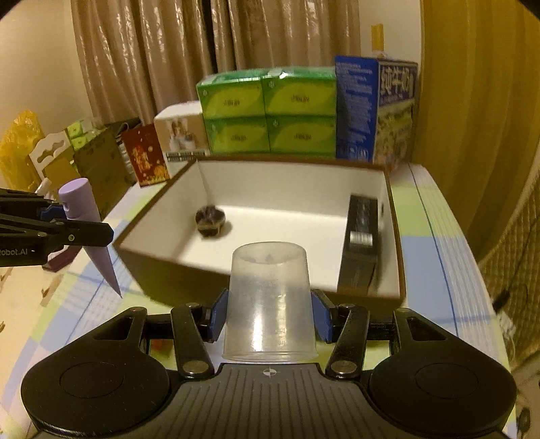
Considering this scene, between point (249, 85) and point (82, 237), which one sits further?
point (249, 85)

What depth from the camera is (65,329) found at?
305 mm

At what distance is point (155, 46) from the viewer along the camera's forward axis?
3.512 feet

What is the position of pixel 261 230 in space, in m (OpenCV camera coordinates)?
(-0.014, -0.007, 0.446)

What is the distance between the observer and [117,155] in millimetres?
1202

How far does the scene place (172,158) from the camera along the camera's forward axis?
21.68 inches

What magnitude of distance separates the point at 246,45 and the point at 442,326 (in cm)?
146.2

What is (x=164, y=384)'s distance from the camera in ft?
0.16

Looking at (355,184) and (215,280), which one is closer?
(215,280)

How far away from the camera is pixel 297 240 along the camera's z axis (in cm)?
41.8

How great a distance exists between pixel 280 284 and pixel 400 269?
0.494ft

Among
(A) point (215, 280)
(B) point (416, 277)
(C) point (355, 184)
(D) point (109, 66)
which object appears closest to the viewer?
(A) point (215, 280)

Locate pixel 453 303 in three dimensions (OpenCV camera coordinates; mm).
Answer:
(272, 103, 289)

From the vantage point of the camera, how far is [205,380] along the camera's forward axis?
0.05m

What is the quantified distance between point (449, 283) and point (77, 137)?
1.66m

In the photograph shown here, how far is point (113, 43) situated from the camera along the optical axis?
104.9 cm

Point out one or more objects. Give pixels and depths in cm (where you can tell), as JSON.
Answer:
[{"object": "white box", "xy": [179, 135], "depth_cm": 50.3}, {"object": "black case", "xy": [361, 243], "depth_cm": 29.2}, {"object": "upside-down clear plastic cup", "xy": [270, 301]}, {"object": "plaid tablecloth", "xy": [435, 250], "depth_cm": 36.6}, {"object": "blue carton", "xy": [375, 108], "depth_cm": 37.8}, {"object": "red card", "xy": [143, 159], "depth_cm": 55.5}]

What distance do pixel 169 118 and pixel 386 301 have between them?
525 millimetres
